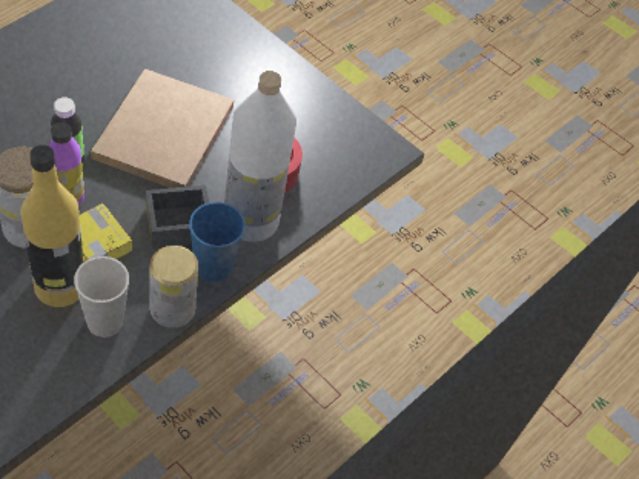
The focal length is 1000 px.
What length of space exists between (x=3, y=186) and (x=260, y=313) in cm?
93.6

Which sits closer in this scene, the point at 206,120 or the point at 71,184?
the point at 71,184

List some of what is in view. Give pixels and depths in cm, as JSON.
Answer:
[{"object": "cup", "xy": [102, 286], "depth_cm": 139.4}, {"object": "tray", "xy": [172, 214], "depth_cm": 154.3}, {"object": "bottle", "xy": [51, 232], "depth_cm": 127.4}]

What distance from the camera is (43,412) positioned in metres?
1.328

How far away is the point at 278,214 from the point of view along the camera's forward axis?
1519mm

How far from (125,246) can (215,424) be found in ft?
2.235

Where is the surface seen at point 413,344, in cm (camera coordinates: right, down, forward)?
(20.3, 22.9, 221.8)

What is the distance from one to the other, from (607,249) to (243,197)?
53.5 cm

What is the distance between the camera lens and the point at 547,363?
4.751 ft

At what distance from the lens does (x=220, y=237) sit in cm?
148.7

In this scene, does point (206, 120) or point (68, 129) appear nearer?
point (68, 129)

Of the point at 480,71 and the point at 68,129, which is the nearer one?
the point at 68,129

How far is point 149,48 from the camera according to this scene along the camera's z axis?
1.746m

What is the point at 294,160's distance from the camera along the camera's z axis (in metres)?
1.579

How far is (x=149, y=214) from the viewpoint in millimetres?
1486

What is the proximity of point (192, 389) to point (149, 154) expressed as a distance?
67.1 cm

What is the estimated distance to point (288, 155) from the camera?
4.603ft

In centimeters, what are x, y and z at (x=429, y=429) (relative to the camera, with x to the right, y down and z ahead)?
(11.1, 19.4, 104.6)
